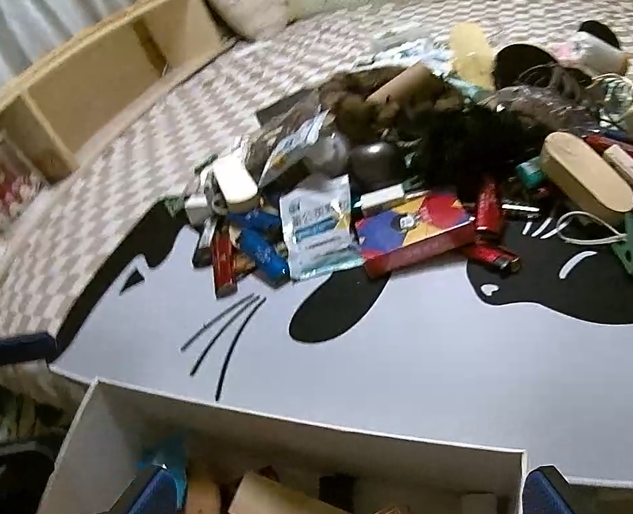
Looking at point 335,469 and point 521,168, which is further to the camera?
point 521,168

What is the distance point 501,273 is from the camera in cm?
27.8

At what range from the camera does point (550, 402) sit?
196mm

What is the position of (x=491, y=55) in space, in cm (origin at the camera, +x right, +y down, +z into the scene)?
(18.6, -24.2, 40.1)

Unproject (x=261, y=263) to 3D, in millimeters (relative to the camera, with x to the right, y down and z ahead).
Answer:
(-48, 5, 366)

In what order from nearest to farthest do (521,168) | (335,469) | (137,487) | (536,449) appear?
(137,487), (536,449), (335,469), (521,168)

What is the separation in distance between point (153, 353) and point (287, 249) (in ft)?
0.501

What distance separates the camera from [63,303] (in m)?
0.477

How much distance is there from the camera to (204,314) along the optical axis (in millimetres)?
364

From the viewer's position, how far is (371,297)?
303mm

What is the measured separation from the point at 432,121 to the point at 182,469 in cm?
35.5

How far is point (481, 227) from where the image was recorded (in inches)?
12.12

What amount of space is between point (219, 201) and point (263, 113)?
221 mm

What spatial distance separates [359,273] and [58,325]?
38.3cm

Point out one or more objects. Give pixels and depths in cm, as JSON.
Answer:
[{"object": "colourful box", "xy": [415, 230], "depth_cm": 31.3}, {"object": "wooden shelf", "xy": [81, 87], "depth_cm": 102.8}]

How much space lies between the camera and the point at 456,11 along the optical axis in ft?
3.093

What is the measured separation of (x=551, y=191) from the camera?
309 mm
